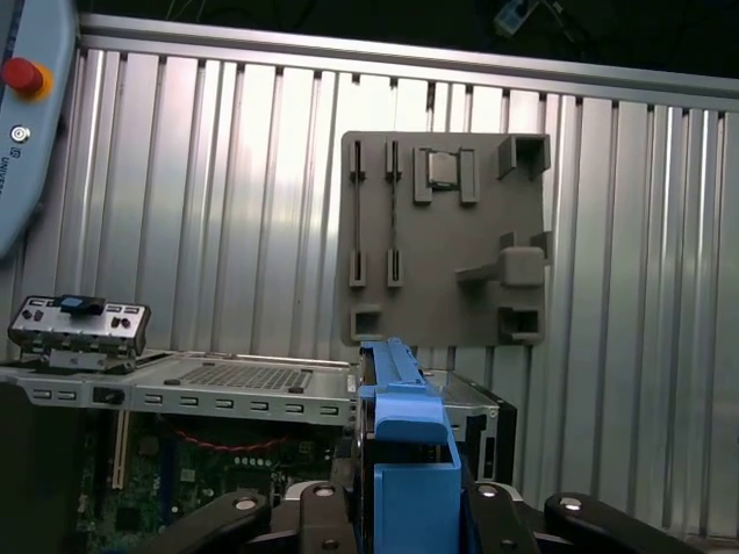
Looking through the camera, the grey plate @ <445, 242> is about 0.46 metres away.
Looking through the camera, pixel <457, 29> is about 1.30 metres away.
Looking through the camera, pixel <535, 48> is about 1.31 metres away.
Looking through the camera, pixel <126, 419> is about 0.42 metres away.
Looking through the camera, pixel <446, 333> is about 0.46 metres away.
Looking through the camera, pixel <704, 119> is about 0.49 metres away.
